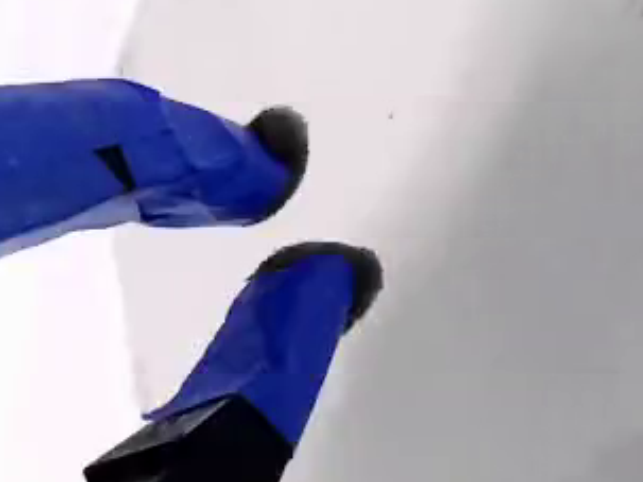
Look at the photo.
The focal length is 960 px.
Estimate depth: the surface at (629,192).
12.9cm

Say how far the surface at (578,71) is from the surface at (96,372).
23.4cm

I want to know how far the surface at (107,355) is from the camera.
32.6cm

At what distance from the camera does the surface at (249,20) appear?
26.1cm

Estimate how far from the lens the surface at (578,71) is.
14.0cm

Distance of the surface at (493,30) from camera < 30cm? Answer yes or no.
yes

